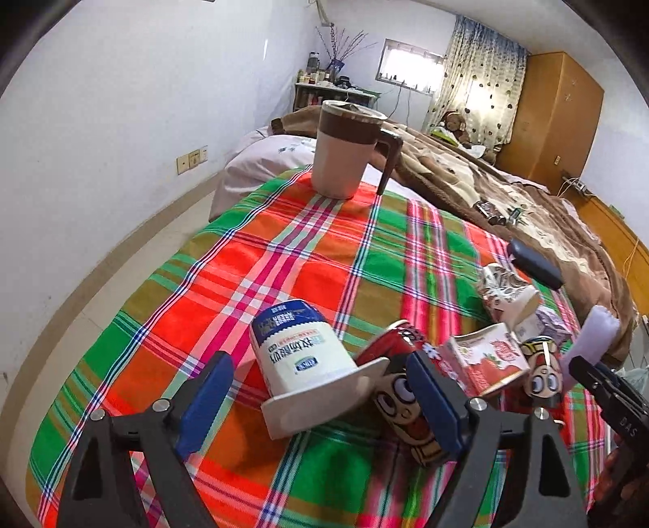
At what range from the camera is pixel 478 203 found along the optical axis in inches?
25.27

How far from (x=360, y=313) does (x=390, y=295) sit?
0.036 m

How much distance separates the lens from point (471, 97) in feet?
5.186

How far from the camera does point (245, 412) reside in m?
0.130

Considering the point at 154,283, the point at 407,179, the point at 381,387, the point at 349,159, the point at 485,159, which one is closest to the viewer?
the point at 381,387

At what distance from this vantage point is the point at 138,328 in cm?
14.9

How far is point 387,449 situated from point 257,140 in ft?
2.747

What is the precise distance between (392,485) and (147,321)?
203 mm

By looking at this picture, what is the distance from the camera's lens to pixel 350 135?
0.266 metres

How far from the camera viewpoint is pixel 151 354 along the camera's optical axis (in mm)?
139

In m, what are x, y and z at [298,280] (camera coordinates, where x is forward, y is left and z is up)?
(0.209, 0.019, 0.005)

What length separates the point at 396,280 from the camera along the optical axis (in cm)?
23.1

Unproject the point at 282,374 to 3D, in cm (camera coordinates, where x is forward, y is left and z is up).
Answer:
(10.7, 1.8, -4.0)

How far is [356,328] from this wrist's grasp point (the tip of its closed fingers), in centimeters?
6.2

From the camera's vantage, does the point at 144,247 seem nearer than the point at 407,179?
No

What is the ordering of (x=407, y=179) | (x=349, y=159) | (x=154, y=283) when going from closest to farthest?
(x=154, y=283)
(x=349, y=159)
(x=407, y=179)

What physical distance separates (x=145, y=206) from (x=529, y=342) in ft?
4.091

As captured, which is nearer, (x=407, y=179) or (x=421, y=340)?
(x=421, y=340)

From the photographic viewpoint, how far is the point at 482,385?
129mm

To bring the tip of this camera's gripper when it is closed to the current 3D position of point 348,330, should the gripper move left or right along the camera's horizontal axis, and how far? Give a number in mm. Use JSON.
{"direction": "right", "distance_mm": 20}

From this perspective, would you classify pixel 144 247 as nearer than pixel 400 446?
No

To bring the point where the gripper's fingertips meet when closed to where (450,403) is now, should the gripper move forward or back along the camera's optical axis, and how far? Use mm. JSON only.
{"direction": "back", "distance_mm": 60}

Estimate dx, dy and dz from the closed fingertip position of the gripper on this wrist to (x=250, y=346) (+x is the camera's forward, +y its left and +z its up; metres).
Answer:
(0.032, 0.048, -0.007)

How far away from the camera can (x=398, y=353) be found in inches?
4.92

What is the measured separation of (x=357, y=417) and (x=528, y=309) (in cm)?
16.1

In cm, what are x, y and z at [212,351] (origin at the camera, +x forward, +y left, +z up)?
(15.2, 7.3, -4.4)

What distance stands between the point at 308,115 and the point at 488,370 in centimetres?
85.2
